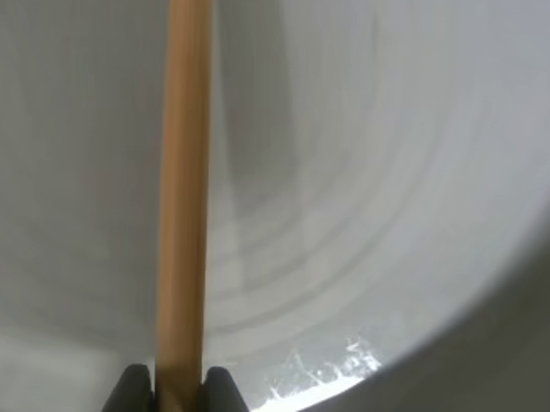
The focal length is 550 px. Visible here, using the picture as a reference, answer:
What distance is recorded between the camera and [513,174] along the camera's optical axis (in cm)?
11.0

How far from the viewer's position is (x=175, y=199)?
0.086 metres

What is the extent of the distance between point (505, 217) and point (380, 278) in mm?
25

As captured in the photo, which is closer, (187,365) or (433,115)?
(187,365)

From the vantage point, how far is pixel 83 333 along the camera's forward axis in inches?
3.95

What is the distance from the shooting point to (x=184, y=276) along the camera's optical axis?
0.283 feet

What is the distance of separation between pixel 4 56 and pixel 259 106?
0.046 meters

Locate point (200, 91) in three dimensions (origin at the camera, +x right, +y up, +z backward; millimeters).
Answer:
(-12, 19, -88)

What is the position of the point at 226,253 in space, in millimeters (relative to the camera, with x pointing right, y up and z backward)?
(-9, -9, -103)

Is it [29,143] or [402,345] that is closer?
[29,143]

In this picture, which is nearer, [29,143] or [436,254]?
[29,143]

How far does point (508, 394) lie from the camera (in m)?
0.108

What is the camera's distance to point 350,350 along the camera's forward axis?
113 millimetres

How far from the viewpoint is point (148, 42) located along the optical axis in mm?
92

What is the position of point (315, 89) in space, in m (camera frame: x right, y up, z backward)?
(0.007, 0.021, -0.099)

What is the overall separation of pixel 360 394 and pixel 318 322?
1.7cm

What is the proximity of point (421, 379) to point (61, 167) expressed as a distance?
0.261ft

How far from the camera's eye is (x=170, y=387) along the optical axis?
8.3 cm

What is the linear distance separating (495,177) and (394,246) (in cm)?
2.2

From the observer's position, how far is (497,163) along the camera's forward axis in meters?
0.109

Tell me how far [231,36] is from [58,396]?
7.6 centimetres
